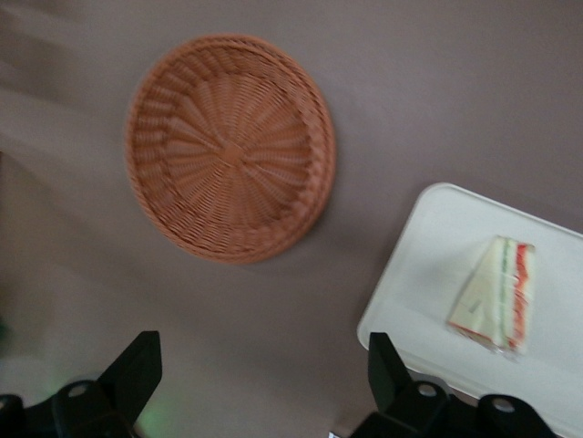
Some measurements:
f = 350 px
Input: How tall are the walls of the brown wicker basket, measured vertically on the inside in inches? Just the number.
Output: 2.0
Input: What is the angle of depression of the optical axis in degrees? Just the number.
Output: 74
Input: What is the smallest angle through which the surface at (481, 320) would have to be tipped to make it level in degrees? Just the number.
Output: 74
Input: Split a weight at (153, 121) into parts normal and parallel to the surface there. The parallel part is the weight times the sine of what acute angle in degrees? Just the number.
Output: 54
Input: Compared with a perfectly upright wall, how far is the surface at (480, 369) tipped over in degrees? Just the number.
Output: 89
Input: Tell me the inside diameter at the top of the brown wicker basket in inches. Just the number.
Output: 10.8
